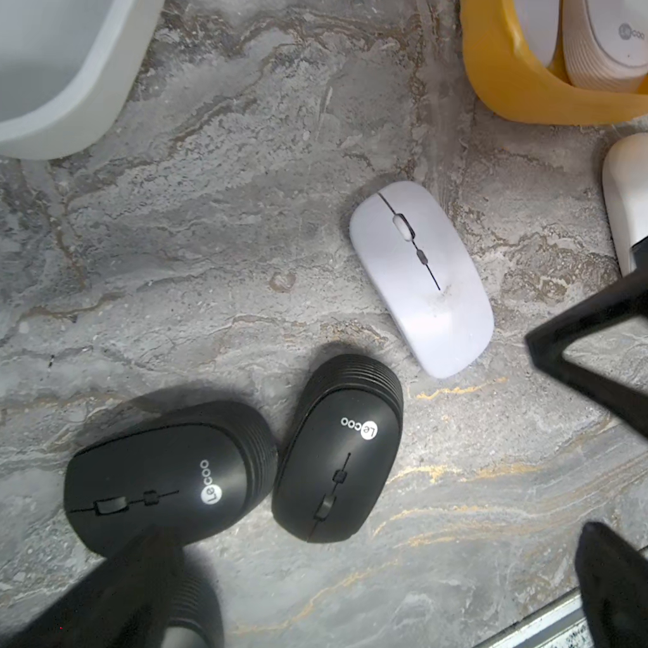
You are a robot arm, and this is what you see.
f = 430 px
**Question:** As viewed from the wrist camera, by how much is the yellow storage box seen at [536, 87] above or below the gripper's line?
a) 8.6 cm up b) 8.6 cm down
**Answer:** a

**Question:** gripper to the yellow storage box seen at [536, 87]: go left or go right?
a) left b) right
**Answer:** b

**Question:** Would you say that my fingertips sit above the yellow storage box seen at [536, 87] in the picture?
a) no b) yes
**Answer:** a

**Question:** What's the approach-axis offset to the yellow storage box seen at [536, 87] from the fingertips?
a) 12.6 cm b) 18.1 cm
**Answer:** b

